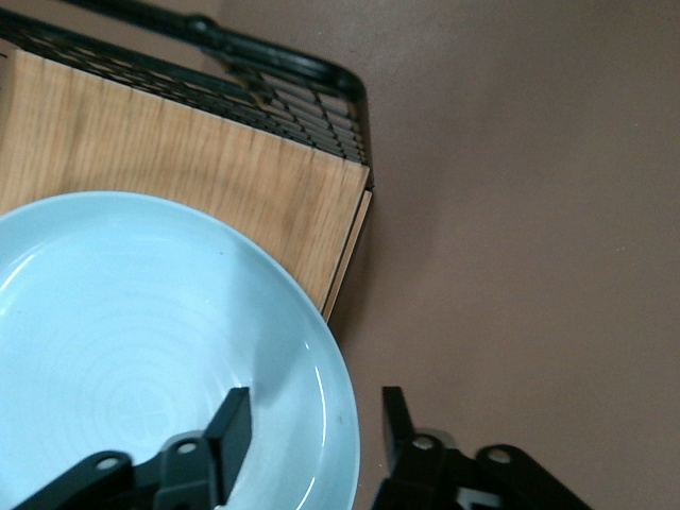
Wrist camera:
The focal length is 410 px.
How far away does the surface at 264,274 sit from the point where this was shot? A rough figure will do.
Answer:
Around 149 millimeters.
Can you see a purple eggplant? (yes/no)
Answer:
no
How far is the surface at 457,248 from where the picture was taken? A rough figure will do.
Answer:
Somewhere near 313 millimeters.
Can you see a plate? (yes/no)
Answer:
yes
